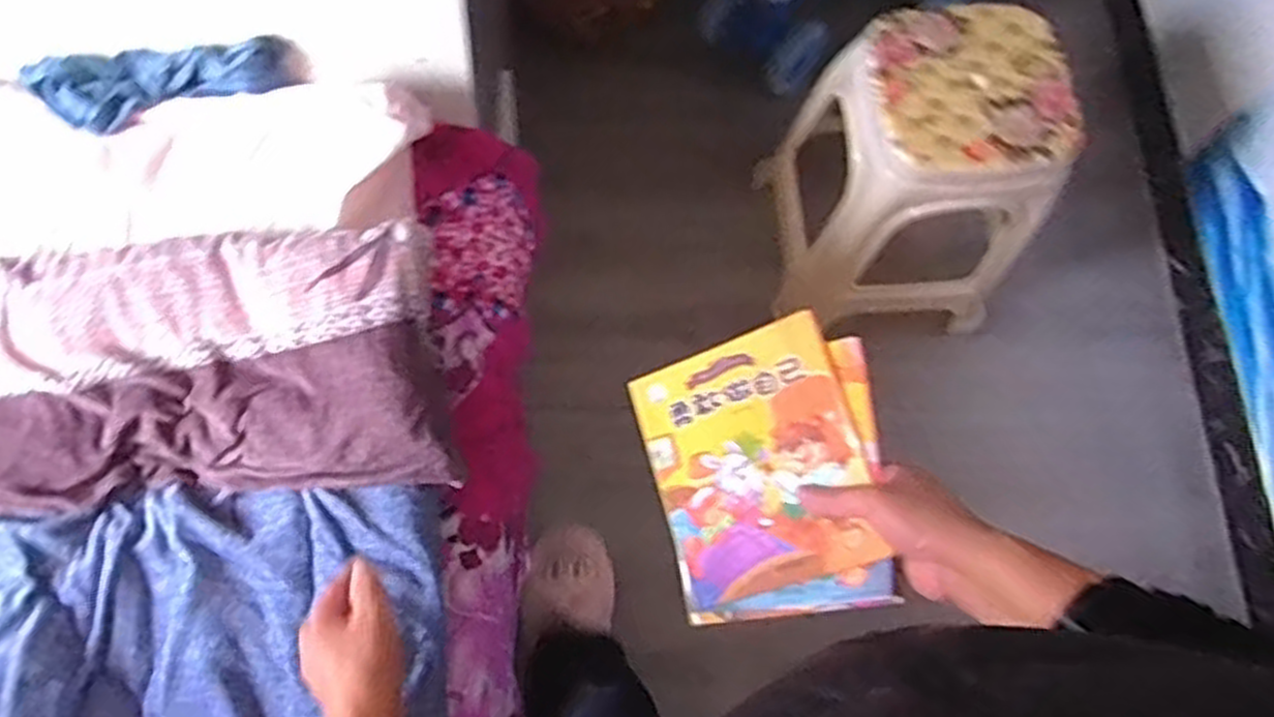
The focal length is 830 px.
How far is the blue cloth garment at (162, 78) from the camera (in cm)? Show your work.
Edges: (31, 95), (309, 67)
Physical span ≈ 33.0 cm
Span in the image = √((309 - 31)² + (95 - 67)²) = 279 px
Depth = focal length · physical span / span in the image = 830 · 33.0 / 279 = 98.2 cm
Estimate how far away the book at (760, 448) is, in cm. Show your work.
Edges: (733, 338), (809, 614)
Physical span ≈ 21.6 cm
Span in the image = √((809 - 733)² + (614 - 338)²) = 286 px
Depth = focal length · physical span / span in the image = 830 · 21.6 / 286 = 62.7 cm
